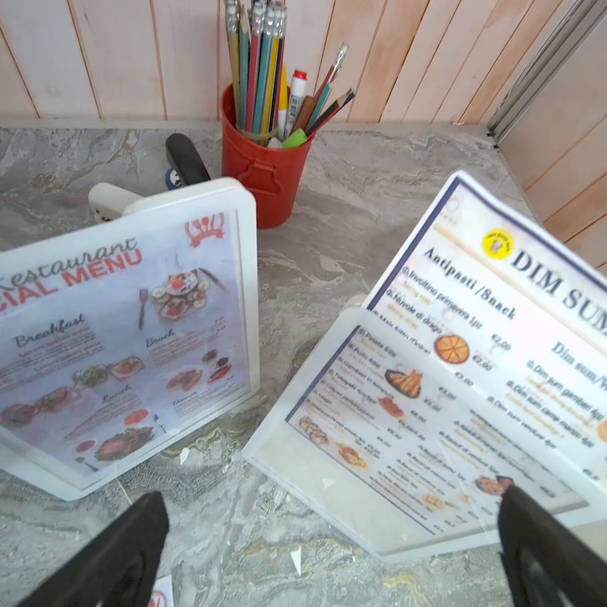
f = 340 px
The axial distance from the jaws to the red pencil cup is 292 millimetres.
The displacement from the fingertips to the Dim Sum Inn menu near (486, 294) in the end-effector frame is 66 millimetres right, 28 millimetres up and 70 millimetres forward.
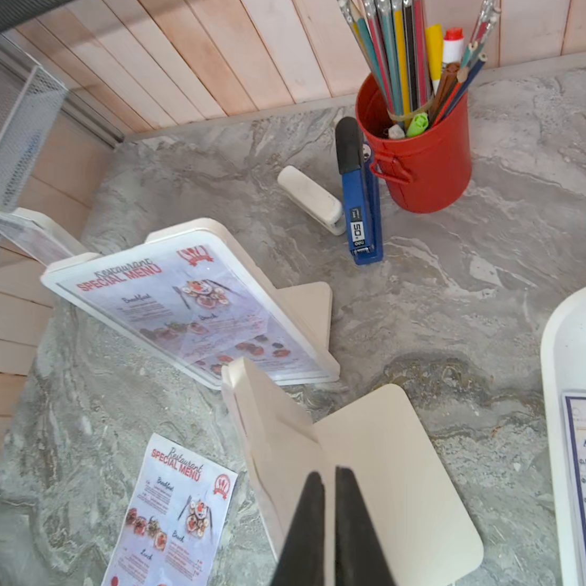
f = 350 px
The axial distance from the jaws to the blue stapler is 320 millimetres.
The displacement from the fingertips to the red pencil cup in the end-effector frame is 81 millimetres right, 39 millimetres up and 273 millimetres forward.
